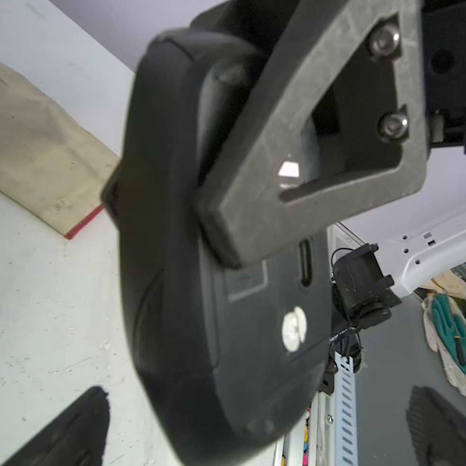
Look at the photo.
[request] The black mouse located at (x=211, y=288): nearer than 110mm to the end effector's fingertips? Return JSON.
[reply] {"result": true}
